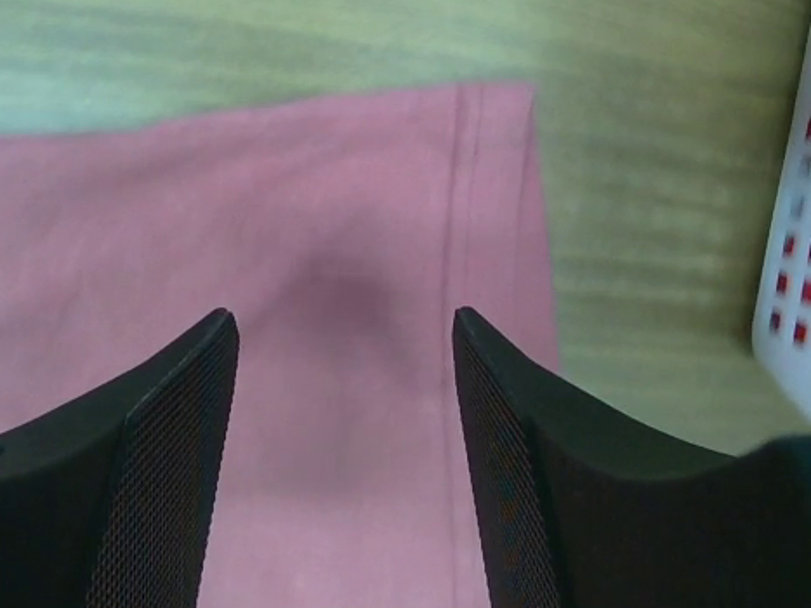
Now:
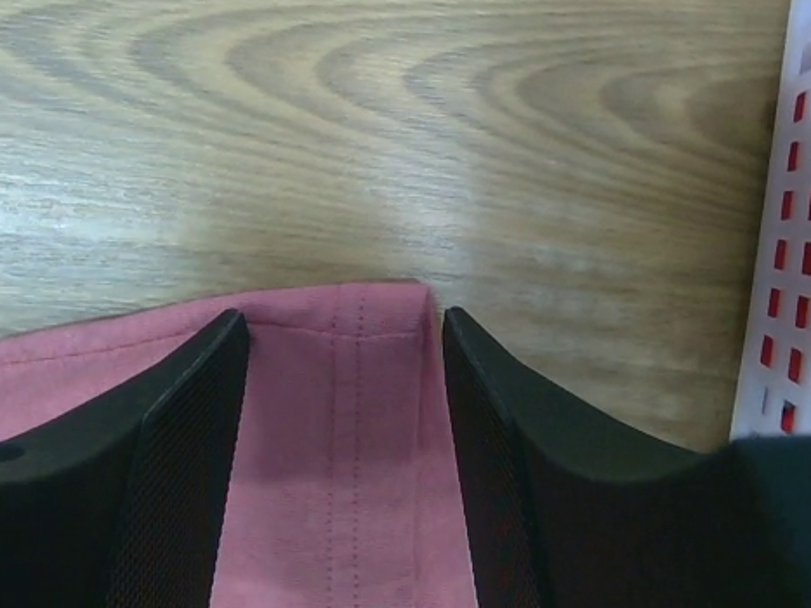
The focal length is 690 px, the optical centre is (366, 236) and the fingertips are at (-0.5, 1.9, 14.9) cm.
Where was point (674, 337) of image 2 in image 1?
[727, 137]
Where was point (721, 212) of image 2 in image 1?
[772, 32]
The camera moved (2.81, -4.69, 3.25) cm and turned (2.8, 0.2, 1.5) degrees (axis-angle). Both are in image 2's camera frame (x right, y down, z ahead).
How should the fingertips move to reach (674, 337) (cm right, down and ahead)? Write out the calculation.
In image 1: (727, 137)
Lens distortion: small
With the camera's turn undone = (727, 137) rotated by (-2.8, -0.2, -1.5) degrees = (719, 162)
Parallax in y = 162 - 337 = -175 px
Pixels from centre = 162 - 236 = -74 px
Depth = (focal length * move down - pixels from centre * move ahead) / parallax = (690 * (-4.69) - (-74) * 3.25) / (-175) = (-3236.1 - (-240.5)) / (-175) = -2995.6 / (-175) = 17.1 cm
Right of the camera = (x - centre x) * depth / focal length = (674 - 366) * 17.1 / 690 = 7.6 cm
Down from the camera = (y - centre y) * depth / focal length = (337 - 236) * 17.1 / 690 = 2.5 cm
From the fingertips = (right, down, depth) - fingertips = (7.6, 2.5, 17.1) - (-0.5, 1.9, 14.9) = (8.1, 0.6, 2.2) cm
Would closing now pinch that exact spot? no
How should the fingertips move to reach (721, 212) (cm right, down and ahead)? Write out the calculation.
In image 1: (772, 32)
Lens distortion: small
With the camera's turn undone = (772, 32) rotated by (-2.8, -0.2, -1.5) degrees = (758, 58)
Parallax in y = 58 - 212 = -154 px
Pixels from centre = 58 - 236 = -178 px
Depth = (focal length * move down - pixels from centre * move ahead) / parallax = (690 * (-4.69) - (-178) * 3.25) / (-154) = (-3236.1 - (-578.5)) / (-154) = -2657.6 / (-154) = 17.3 cm
Right of the camera = (x - centre x) * depth / focal length = (721 - 366) * 17.3 / 690 = 8.9 cm
Down from the camera = (y - centre y) * depth / focal length = (212 - 236) * 17.3 / 690 = -0.6 cm
From the fingertips = (right, down, depth) - fingertips = (8.9, -0.6, 17.3) - (-0.5, 1.9, 14.9) = (9.4, -2.5, 2.4) cm
Would closing now pinch that exact spot? no
